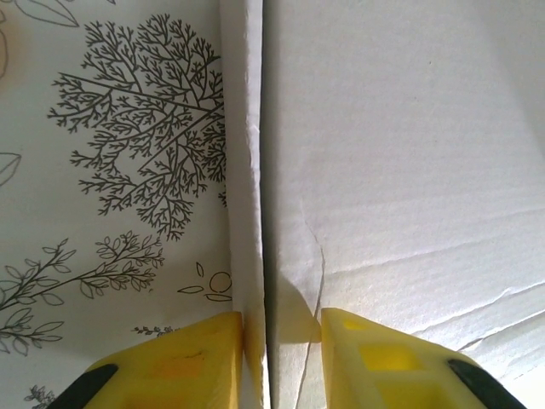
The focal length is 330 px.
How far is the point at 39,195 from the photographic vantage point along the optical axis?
0.081 metres

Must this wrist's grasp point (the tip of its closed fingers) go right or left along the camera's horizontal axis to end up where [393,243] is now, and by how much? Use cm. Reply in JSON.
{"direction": "right", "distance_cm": 4.6}

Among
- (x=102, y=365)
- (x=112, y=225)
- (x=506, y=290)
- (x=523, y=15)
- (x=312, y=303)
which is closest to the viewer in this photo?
(x=102, y=365)

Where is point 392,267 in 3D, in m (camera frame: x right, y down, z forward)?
(0.048, 0.026, 0.136)

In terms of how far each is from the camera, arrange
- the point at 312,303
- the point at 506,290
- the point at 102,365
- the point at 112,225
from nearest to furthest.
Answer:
the point at 102,365 < the point at 112,225 < the point at 312,303 < the point at 506,290

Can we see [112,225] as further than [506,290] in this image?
No

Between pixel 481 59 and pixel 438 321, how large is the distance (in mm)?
122

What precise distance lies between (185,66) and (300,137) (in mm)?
41

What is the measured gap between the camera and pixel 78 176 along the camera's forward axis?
84mm

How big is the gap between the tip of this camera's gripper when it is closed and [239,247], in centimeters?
2.7

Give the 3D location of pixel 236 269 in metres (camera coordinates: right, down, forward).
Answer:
(-0.013, 0.021, 0.106)

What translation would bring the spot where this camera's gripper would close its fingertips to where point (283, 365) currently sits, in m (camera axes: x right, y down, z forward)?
(0.001, 0.022, 0.022)

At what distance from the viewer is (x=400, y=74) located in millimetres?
124

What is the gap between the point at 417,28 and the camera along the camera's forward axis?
0.125 metres

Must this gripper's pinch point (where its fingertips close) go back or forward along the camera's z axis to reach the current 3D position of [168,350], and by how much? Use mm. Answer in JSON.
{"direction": "back", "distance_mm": 22}

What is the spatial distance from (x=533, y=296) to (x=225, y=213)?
0.667 feet

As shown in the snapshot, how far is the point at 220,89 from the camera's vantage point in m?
0.098

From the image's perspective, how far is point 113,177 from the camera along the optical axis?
8.8 cm

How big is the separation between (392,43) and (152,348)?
0.124 m

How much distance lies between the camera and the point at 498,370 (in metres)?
0.197

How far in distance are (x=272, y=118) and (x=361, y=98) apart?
3.7cm

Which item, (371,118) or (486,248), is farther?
(486,248)

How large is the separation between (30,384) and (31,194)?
51 mm

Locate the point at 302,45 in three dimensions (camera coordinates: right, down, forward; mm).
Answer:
(9, -50, 104)

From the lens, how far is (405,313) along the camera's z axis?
145 mm

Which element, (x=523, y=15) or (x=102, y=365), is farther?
(x=523, y=15)

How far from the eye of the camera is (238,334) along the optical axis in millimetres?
87
